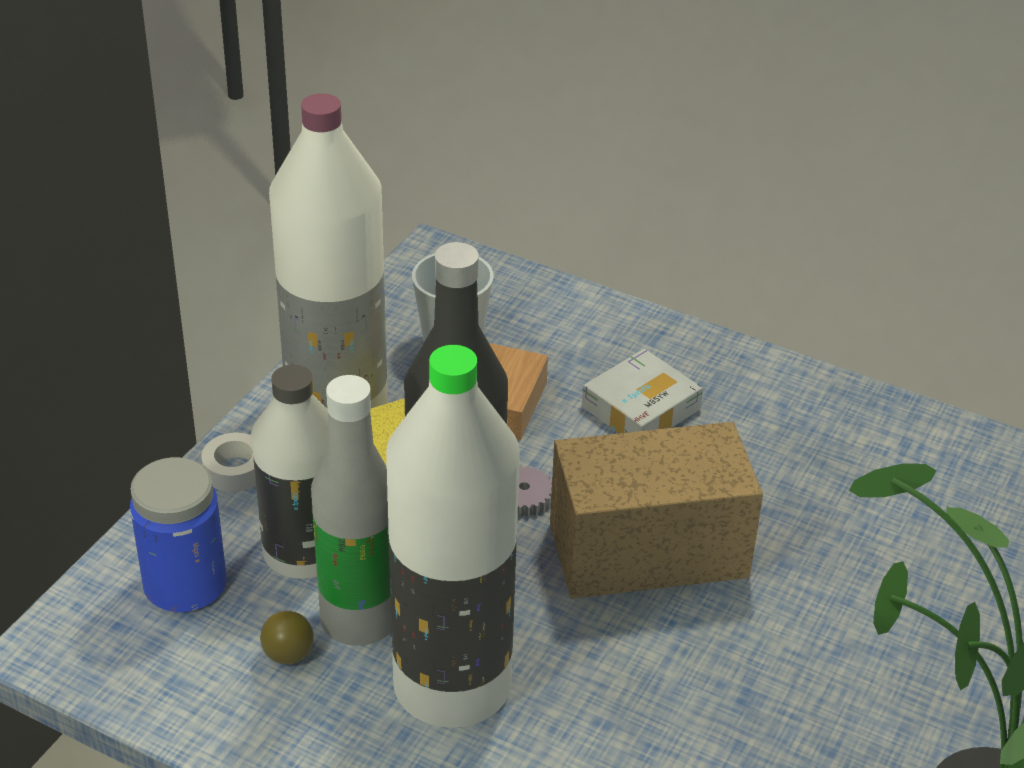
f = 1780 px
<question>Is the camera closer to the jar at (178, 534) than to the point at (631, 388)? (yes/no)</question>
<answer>Yes.</answer>
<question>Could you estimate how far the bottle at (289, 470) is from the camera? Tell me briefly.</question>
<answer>That's 1.3 meters.</answer>
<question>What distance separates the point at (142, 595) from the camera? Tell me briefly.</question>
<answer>The camera is 1.4 meters from the point at (142, 595).</answer>
